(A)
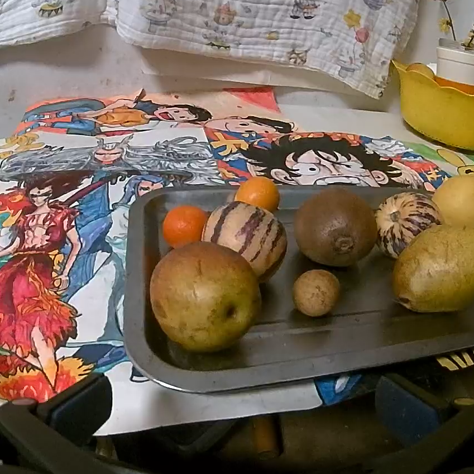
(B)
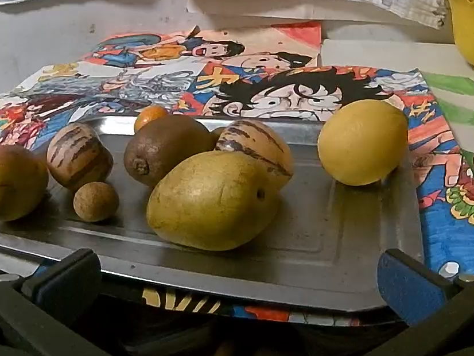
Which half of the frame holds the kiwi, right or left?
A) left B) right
A
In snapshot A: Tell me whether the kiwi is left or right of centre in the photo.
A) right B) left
A
